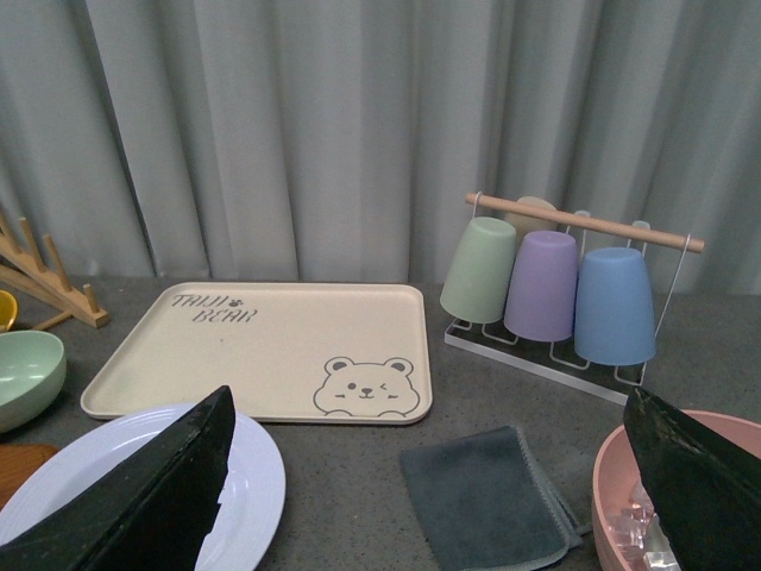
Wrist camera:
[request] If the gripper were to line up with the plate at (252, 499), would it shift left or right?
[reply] left
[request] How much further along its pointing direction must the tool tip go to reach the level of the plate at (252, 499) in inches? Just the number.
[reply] 6.8
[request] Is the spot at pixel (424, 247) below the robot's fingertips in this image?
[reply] no
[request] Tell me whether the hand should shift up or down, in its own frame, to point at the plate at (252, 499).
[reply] down
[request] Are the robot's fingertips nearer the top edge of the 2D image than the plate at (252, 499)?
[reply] yes
